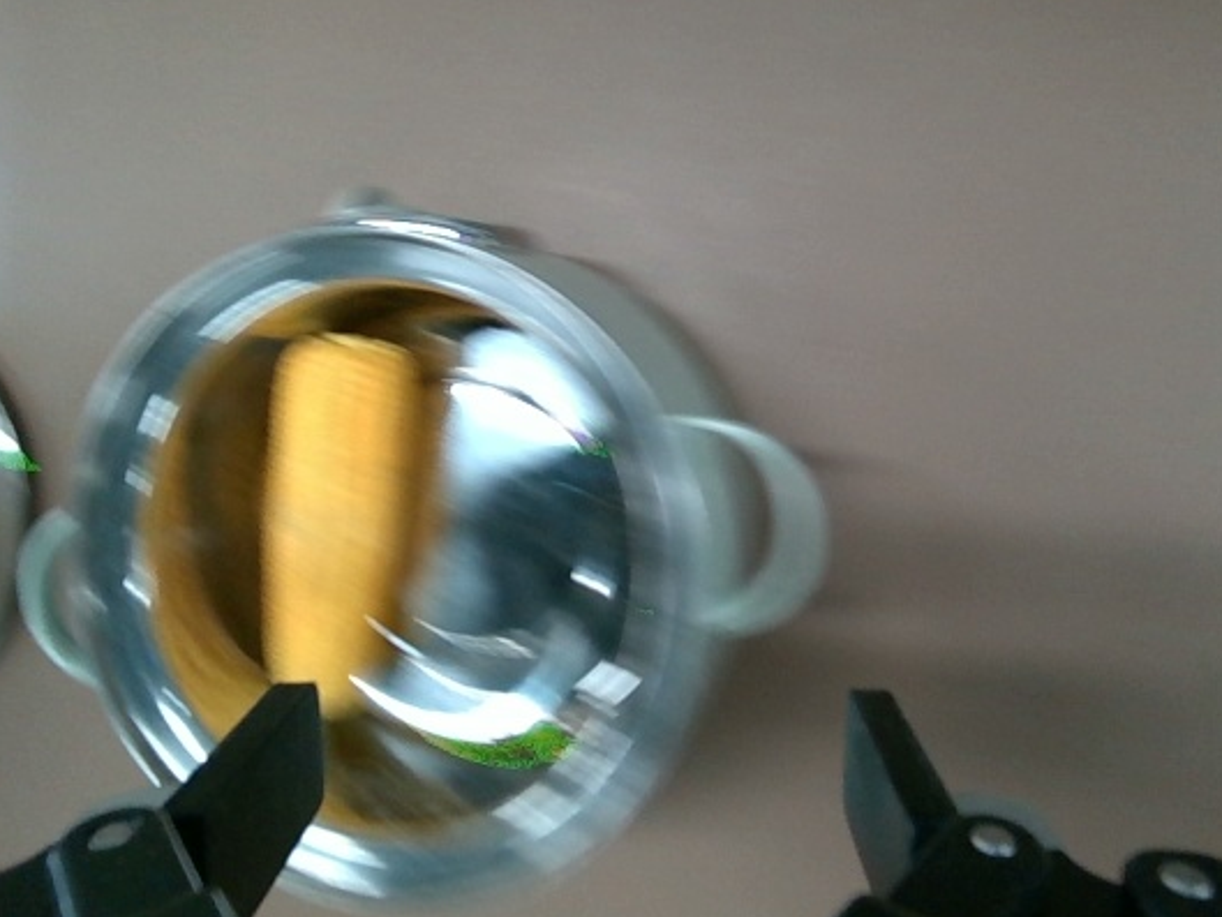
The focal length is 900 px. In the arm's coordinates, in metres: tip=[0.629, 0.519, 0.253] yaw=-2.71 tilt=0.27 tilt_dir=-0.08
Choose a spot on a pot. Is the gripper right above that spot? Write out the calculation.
Pot: pixel (668, 497)
Where the gripper would land: (706, 574)
Offset right in the picture ≈ -0.012 m
Offset up in the picture ≈ 0.025 m
Picture right, in the arm's axes = (cos(yaw), sin(yaw)) = (cos(-2.71), sin(-2.71)) = (-0.908, -0.418)
Picture up, in the arm's axes = (-sin(yaw), cos(yaw)) = (0.418, -0.908)
Move = offset right × picture right + offset up × picture up = -0.012 × (-0.908, -0.418) + 0.025 × (0.418, -0.908) = (0.021, -0.018) m
Goal = tip + move = (0.629, 0.519) + (0.021, -0.018) = (0.650, 0.501) m
Distance to move = √(0.021² + (-0.018)²) = 0.028 m
Lined up (within 0.02 m)? 0.028 ≥ 0.02, so no
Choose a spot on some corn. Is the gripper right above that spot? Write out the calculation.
Corn: pixel (336, 497)
Where the gripper would land: (706, 574)
Offset right in the picture ≈ -0.155 m
Offset up in the picture ≈ 0.020 m
Picture right, in the arm's axes = (cos(yaw), sin(yaw)) = (cos(-2.71), sin(-2.71)) = (-0.908, -0.418)
Picture up, in the arm's axes = (-sin(yaw), cos(yaw)) = (0.418, -0.908)
Move = offset right × picture right + offset up × picture up = -0.155 × (-0.908, -0.418) + 0.020 × (0.418, -0.908) = (0.149, 0.047) m
Goal = tip + move = (0.629, 0.519) + (0.149, 0.047) = (0.778, 0.566) m
Distance to move = √(0.149² + 0.047²) = 0.156 m
Lined up (within 0.02 m)? 0.156 ≥ 0.02, so no
